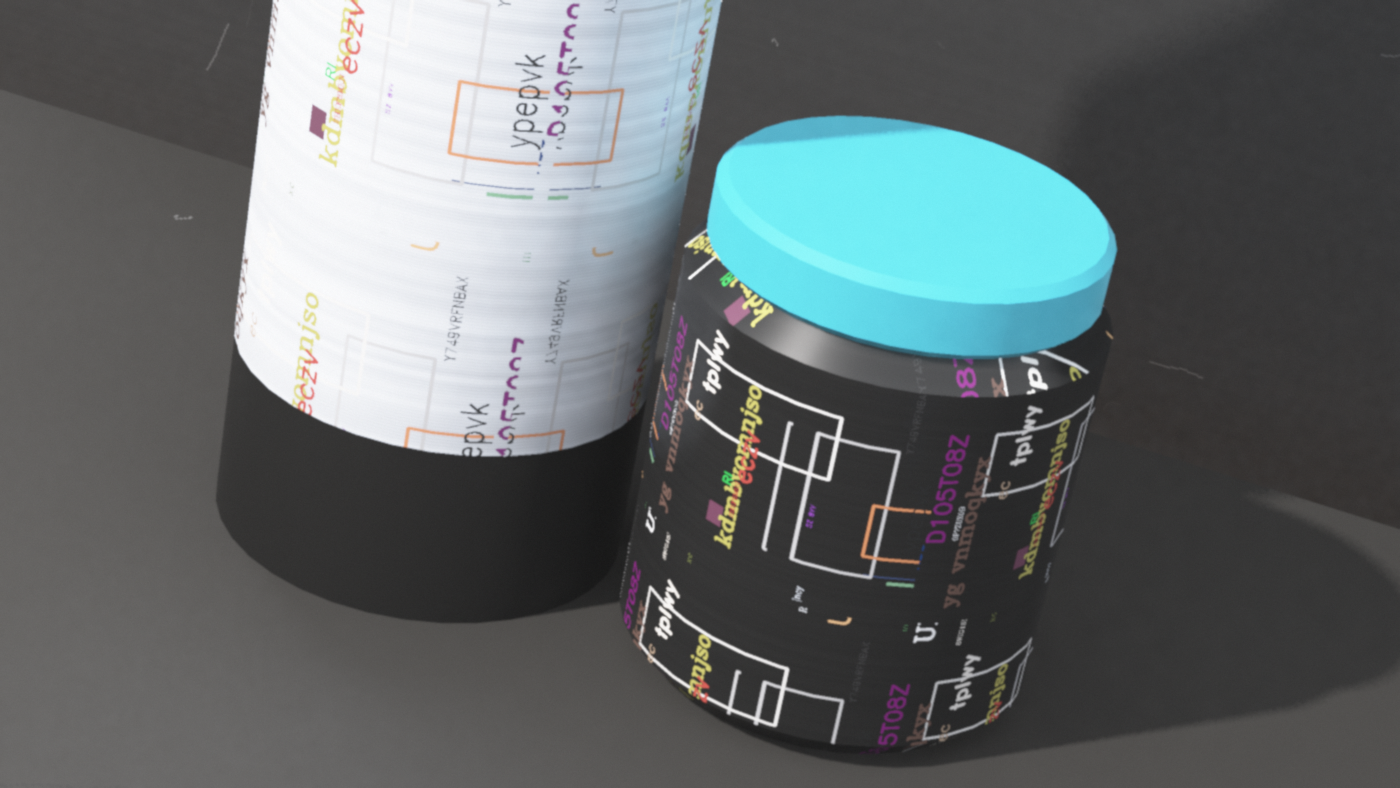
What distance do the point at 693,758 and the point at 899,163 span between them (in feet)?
0.410

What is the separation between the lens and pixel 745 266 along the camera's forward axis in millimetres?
633

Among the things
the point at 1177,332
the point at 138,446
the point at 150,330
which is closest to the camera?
the point at 138,446

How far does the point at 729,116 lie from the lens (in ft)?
2.871

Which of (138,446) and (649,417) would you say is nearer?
(138,446)

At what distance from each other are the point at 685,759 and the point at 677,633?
0.026 meters

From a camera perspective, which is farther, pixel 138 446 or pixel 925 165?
pixel 138 446

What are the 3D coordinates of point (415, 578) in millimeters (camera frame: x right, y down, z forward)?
(-58, 38, 679)

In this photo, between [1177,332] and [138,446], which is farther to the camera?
[1177,332]

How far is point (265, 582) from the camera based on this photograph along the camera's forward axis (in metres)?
0.687

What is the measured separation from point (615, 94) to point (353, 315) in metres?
0.069

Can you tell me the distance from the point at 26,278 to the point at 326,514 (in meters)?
0.146

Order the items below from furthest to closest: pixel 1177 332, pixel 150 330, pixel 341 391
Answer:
pixel 1177 332, pixel 150 330, pixel 341 391

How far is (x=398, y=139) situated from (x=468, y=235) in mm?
23

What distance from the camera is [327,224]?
65.1 centimetres

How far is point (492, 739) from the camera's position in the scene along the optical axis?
0.651 metres

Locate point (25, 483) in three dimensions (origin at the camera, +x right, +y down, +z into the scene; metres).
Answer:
(-0.143, 0.019, 0.705)

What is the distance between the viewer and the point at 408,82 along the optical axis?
2.067 ft

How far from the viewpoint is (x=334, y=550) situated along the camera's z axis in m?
0.679

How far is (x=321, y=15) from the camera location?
2.089ft

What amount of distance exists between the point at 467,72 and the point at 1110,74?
0.839 ft

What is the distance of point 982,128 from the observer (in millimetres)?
853

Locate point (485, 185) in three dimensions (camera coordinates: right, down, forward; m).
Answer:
(-0.041, -0.040, 0.638)
